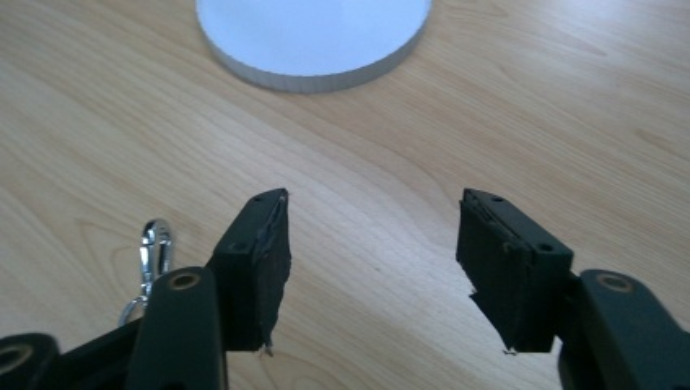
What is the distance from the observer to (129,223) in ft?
0.643

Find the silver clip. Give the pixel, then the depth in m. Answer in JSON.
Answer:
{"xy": [153, 257], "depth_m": 0.172}

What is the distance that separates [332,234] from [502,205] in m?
0.114

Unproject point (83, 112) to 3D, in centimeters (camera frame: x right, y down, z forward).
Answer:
(-17.0, -5.5, 22.9)

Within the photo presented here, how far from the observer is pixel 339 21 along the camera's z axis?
239 millimetres

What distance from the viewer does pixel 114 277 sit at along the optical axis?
0.184 metres

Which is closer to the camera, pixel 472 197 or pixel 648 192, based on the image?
pixel 472 197

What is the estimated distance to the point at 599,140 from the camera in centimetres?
21.5

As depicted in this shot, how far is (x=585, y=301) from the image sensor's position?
0.209 feet

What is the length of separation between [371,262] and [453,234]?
0.154 ft

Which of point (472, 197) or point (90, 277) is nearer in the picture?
point (472, 197)

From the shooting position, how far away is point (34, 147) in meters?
0.219

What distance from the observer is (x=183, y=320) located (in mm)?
58

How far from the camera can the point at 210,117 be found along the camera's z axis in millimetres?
224

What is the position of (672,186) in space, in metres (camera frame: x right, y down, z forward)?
(0.190, -0.006, 0.202)

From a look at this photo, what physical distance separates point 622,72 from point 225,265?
0.285 metres

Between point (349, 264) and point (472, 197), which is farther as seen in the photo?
point (349, 264)

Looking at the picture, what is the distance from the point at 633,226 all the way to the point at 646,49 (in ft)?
0.452
